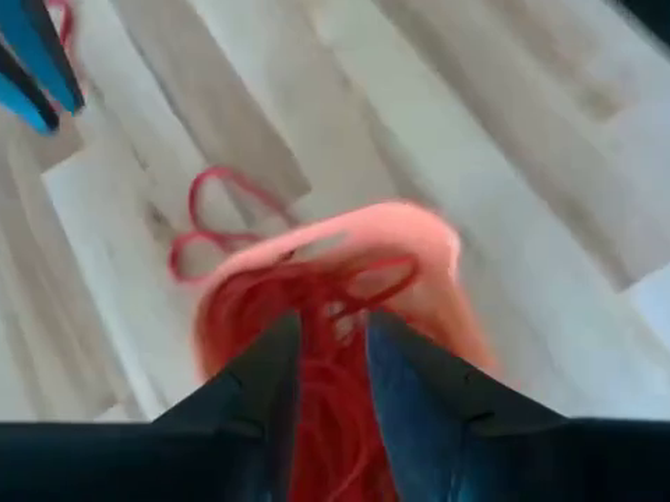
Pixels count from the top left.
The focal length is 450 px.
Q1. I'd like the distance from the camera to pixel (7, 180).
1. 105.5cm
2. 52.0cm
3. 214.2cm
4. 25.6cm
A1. 4

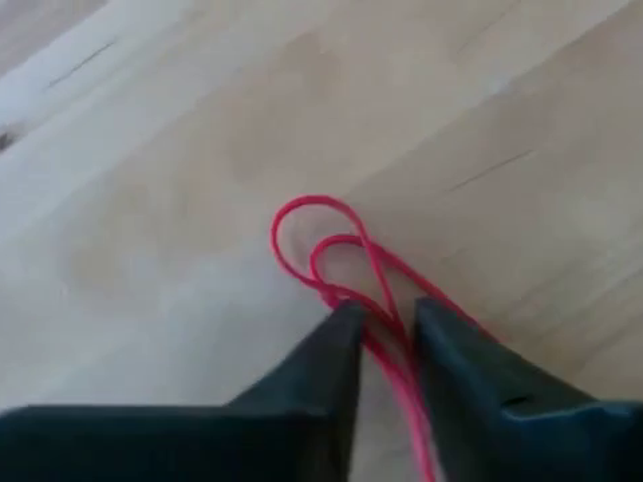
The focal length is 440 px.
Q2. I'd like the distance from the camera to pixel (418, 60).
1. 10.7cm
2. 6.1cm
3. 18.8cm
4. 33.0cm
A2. 1

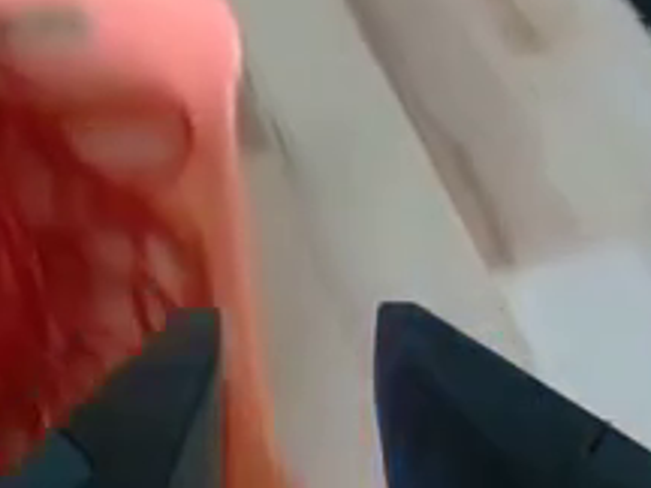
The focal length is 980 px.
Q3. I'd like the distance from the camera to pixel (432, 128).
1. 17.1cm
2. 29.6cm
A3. 2

